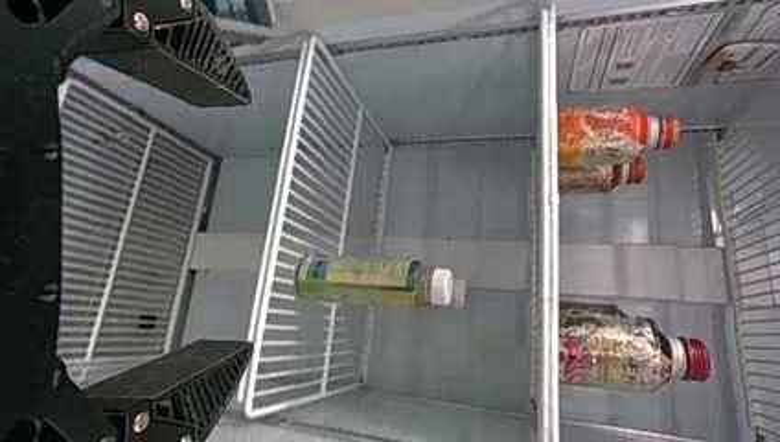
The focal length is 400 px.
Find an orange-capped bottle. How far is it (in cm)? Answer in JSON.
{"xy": [607, 135], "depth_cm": 42.9}
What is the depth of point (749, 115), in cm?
57.4
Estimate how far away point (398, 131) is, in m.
0.747
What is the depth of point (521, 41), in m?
0.495
